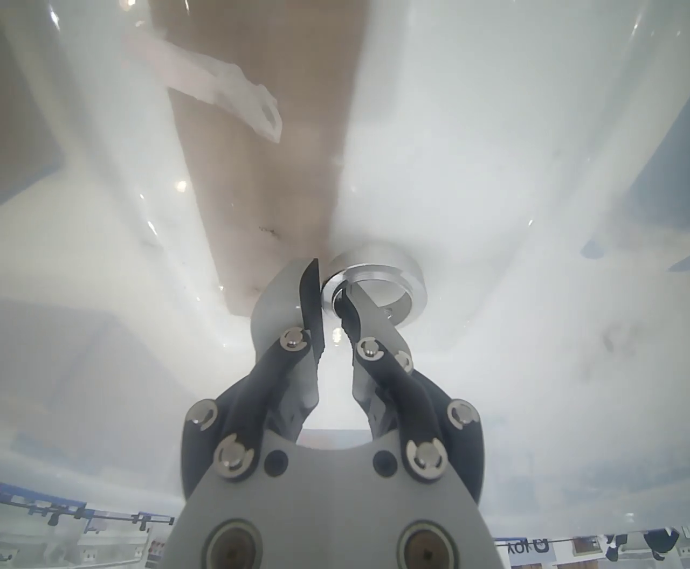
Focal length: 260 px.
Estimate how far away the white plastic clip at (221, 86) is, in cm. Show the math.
Real size ≈ 5.4 cm
Endpoints: (126, 37), (280, 117)
Apparent size = √((280 − 126)² + (117 − 37)²) = 174 px
Depth = focal length × real size ÷ apparent size = 260 × 5.4 ÷ 174 = 8.1 cm
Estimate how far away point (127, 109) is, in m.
0.088
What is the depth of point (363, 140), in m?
0.091
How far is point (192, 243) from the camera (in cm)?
13.0
